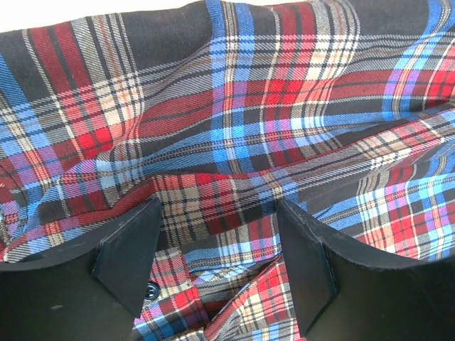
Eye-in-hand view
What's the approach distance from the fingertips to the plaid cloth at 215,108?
3.7 centimeters.
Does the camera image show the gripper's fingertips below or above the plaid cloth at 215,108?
Below.
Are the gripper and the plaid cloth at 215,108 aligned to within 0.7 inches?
No.
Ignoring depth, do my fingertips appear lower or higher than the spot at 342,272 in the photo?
Higher.
